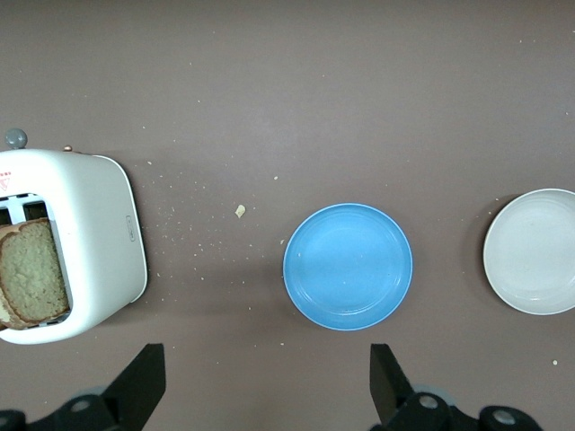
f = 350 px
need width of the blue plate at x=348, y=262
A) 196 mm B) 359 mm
A
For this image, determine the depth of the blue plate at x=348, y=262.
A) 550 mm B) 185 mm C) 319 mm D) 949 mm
A
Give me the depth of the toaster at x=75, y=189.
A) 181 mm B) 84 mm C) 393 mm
C
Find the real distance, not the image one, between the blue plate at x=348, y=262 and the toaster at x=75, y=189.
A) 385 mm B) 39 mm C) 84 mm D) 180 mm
A
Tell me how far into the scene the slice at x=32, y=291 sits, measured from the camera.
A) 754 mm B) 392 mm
B
